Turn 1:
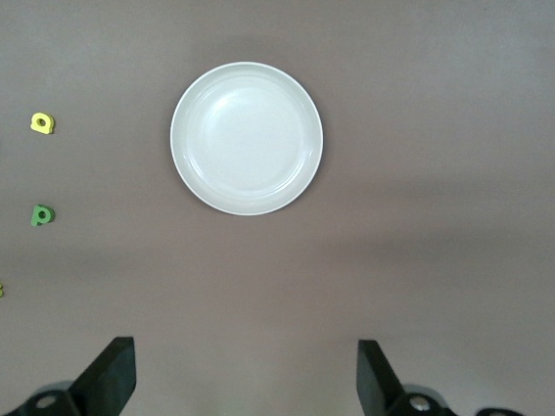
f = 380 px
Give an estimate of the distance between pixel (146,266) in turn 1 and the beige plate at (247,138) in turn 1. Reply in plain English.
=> Measured point to point, pixel (146,266) in turn 1 and the beige plate at (247,138) in turn 1 are 24.3 cm apart.
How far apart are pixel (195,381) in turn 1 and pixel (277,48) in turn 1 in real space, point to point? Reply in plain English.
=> distance from pixel (195,381) in turn 1 to pixel (277,48) in turn 1 is roughly 52.5 cm
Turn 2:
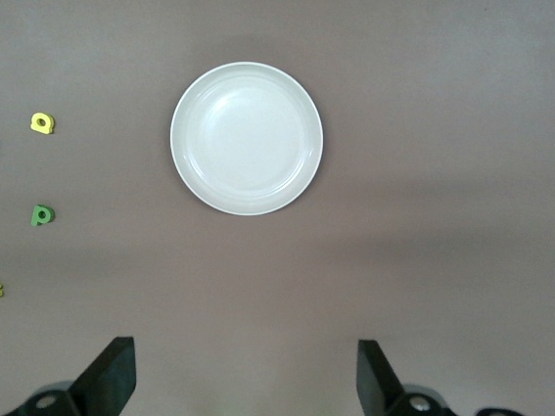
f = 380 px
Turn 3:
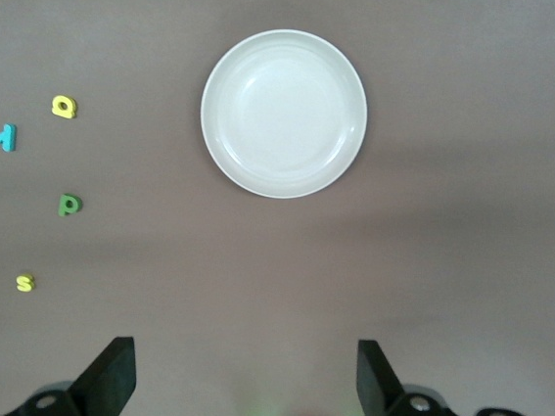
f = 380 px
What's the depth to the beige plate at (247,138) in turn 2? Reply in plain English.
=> The estimated depth of the beige plate at (247,138) in turn 2 from the camera is 51.2 cm.
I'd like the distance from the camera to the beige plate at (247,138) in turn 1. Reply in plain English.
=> The estimated depth of the beige plate at (247,138) in turn 1 from the camera is 51.2 cm.
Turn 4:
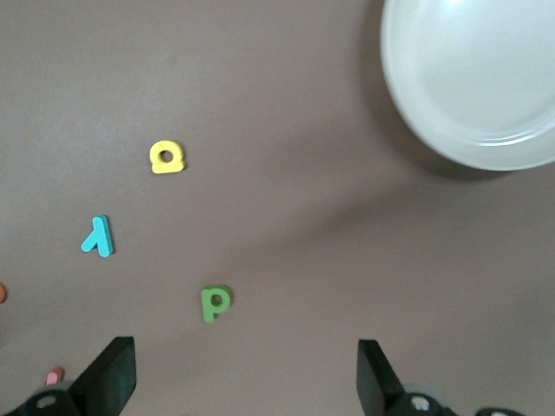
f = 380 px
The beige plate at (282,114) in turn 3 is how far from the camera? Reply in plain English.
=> The beige plate at (282,114) in turn 3 has a depth from the camera of 47.1 cm.
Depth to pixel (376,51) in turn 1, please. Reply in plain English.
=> Pixel (376,51) in turn 1 appears at a camera distance of 49.1 cm.
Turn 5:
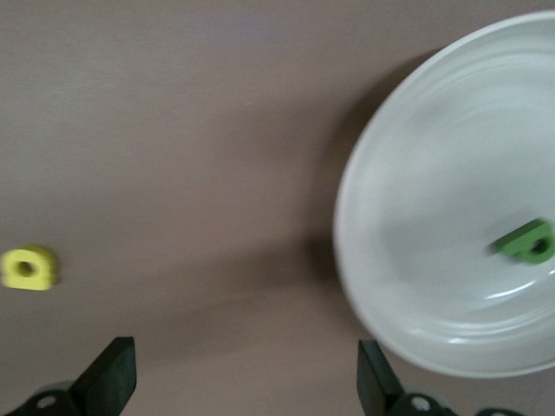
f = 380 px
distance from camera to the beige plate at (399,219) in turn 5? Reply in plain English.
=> The depth of the beige plate at (399,219) in turn 5 is 21.4 cm.
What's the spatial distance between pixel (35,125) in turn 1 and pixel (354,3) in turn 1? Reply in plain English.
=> The direct distance between pixel (35,125) in turn 1 and pixel (354,3) in turn 1 works out to 44.4 cm.
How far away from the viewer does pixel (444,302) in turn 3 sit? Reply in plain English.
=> From the lens, pixel (444,302) in turn 3 is about 56.2 cm away.
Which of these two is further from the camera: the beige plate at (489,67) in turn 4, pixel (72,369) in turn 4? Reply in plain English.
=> From the camera's viewpoint, the farther of the beige plate at (489,67) in turn 4 and pixel (72,369) in turn 4 is pixel (72,369) in turn 4.
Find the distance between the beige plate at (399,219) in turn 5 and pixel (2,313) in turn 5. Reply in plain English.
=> Taking depth into account, the beige plate at (399,219) in turn 5 and pixel (2,313) in turn 5 are 24.5 cm apart.
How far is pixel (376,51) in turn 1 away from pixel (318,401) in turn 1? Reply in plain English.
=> The distance separating pixel (376,51) in turn 1 and pixel (318,401) in turn 1 is roughly 54.8 cm.
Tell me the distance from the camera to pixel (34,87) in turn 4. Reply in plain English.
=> The camera's distance to pixel (34,87) in turn 4 comes out to 28.9 cm.
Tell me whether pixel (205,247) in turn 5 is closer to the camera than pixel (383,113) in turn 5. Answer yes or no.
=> no
